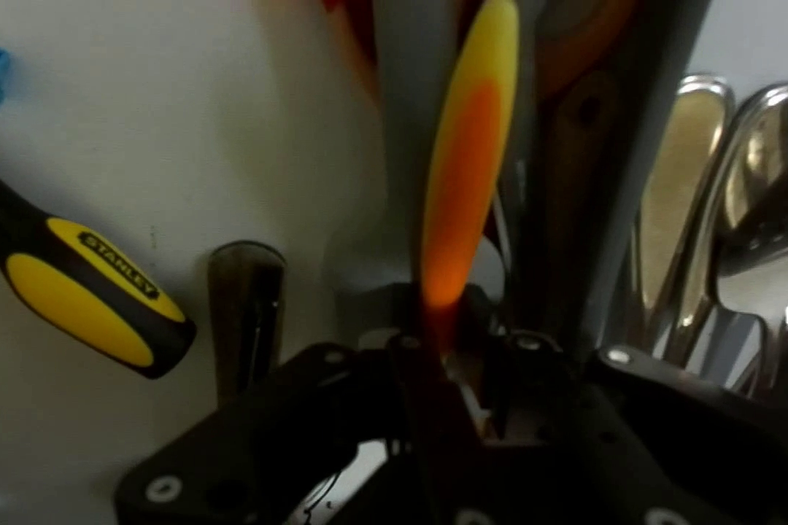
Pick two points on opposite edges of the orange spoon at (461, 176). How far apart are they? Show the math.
Physical size ≈ 1.5 cm
Endpoints: (429, 169), (496, 184)
Size in pixels = sqrt((496 - 429)^2 + (184 - 169)^2) = 69 px
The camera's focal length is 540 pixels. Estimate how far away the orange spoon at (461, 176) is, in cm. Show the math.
Distance = focal length * physical size / size in pixels = 540 * 1.5 / 69 = 11.7 cm
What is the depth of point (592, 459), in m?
0.082
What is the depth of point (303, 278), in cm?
18.3
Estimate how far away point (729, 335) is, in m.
0.178
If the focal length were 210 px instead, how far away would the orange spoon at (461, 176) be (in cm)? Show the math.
Distance = focal length * physical size / size in pixels = 210 * 1.5 / 69 = 4.6 cm
